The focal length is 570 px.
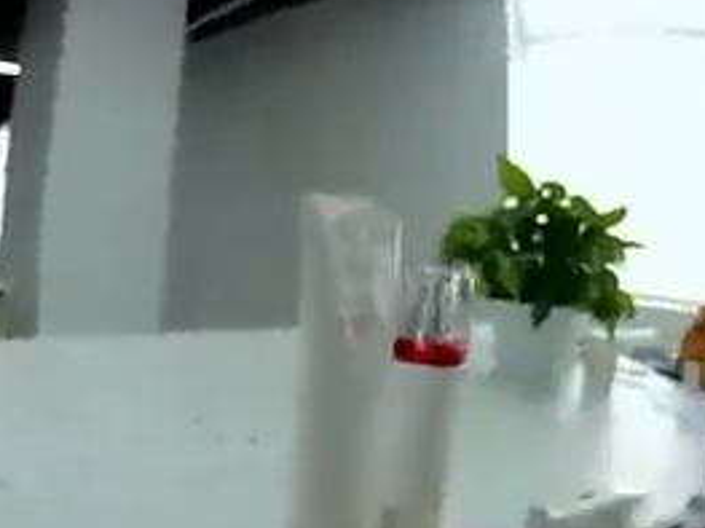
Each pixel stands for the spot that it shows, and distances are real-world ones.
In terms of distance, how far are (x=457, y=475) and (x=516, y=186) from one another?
679mm

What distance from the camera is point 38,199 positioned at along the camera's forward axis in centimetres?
236.1

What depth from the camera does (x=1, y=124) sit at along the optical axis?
404.0 centimetres

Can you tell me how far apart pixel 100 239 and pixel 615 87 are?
2.491 metres

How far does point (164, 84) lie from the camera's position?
281.0cm

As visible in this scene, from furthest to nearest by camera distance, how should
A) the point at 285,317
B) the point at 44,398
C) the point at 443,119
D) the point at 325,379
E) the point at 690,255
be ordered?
1. the point at 285,317
2. the point at 443,119
3. the point at 690,255
4. the point at 44,398
5. the point at 325,379

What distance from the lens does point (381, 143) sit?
288.7 centimetres

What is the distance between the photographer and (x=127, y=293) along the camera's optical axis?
269.2cm

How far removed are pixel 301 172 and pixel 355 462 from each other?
3.056 m

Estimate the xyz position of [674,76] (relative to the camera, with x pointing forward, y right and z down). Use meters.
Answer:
(2.057, 1.403, -0.803)

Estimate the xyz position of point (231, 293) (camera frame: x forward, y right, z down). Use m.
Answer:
(3.485, -0.748, 0.183)

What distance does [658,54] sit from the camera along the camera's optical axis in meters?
2.097

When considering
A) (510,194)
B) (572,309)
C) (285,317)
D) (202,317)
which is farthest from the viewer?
(202,317)

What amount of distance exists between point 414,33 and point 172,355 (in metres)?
2.443

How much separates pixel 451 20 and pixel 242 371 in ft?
7.925

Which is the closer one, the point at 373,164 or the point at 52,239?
the point at 52,239

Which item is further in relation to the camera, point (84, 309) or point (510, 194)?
point (84, 309)

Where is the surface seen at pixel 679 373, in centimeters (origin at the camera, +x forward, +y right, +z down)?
(105.1, 70.7, 20.8)

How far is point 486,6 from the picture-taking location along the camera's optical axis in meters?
2.553

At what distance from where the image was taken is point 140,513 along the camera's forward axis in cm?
31.4

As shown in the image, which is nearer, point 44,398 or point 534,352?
point 44,398

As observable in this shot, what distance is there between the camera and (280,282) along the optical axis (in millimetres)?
3247

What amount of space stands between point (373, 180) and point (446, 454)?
267.3 centimetres
